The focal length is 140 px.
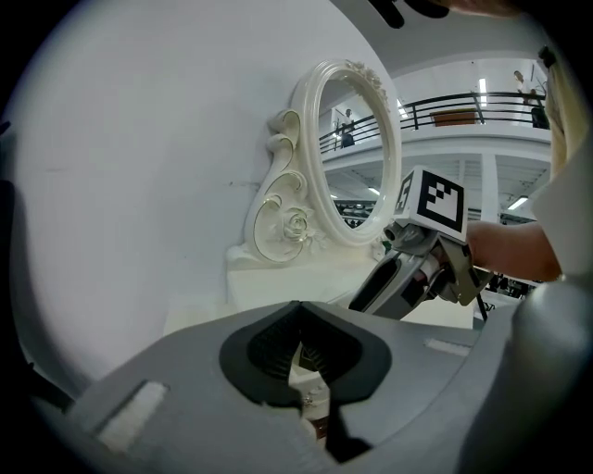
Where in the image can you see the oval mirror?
[352, 158]

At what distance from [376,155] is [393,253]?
324.4 cm

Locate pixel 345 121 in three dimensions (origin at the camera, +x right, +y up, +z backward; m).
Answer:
(1.101, 2.622, -2.677)

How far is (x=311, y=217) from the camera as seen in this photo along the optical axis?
1.030ft

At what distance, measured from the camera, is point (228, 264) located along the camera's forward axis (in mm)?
236

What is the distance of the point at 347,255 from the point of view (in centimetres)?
41.0

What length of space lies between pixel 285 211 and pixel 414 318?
426mm

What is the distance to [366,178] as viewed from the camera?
3882mm

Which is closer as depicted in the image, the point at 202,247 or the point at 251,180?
the point at 202,247

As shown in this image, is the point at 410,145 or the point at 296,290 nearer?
the point at 296,290

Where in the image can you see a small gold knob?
[308, 400]

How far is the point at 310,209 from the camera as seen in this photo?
1.004 feet

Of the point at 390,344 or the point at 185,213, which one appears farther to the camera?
the point at 185,213

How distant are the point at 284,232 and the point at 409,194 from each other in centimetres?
20.7

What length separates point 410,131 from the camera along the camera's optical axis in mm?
1793

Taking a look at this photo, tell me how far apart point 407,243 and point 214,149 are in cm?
33.3

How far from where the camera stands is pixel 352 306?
175 mm

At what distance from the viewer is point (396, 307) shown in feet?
0.366

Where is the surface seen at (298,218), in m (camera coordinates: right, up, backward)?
(0.002, 0.031, -0.277)
